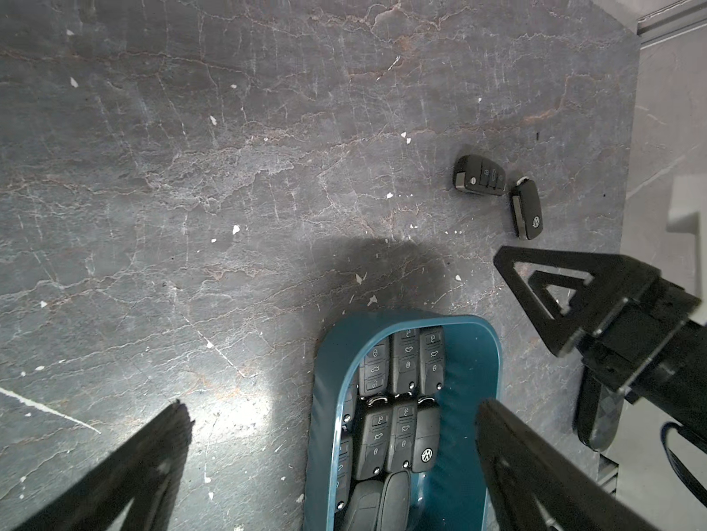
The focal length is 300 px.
camera proximity pixel 107,501 vs pixel 428,34 = Pixel 107,501
pixel 46,199 or pixel 485,106 farther away = Pixel 485,106
pixel 625,427 z-depth = 60.6 centimetres
camera-nearest of pixel 552,25 and pixel 685,293 = Pixel 685,293
point-to-point distance pixel 107,501–pixel 552,25 = 53.0 centimetres
